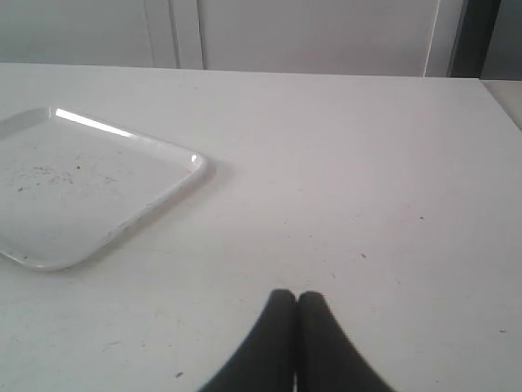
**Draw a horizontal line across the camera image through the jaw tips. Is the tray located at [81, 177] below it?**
No.

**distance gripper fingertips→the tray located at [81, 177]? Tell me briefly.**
Straight-line range from the fingertips to the tray: 0.393m.

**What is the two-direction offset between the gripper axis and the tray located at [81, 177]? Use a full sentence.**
Go 0.204m left and 0.060m down.

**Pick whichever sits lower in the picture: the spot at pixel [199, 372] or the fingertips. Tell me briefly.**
The spot at pixel [199, 372] is lower in the picture.

